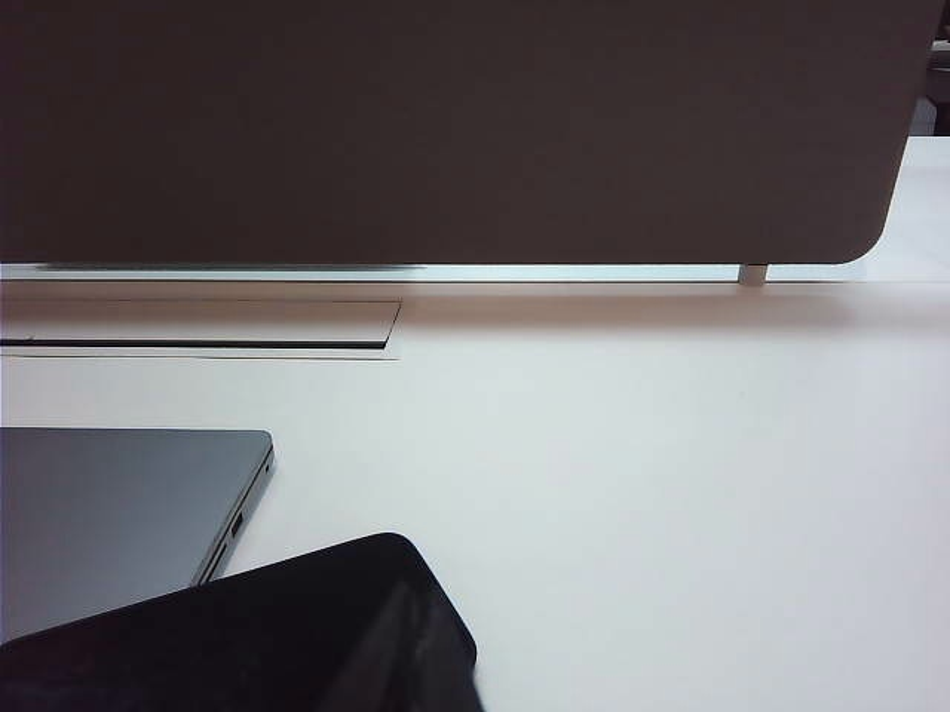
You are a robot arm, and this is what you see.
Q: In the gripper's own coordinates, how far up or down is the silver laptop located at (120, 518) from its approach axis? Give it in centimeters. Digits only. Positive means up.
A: -15.3
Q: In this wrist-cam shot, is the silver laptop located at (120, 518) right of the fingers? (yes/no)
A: No.
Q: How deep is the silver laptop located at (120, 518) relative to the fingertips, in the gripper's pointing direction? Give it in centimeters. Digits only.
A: 16.8
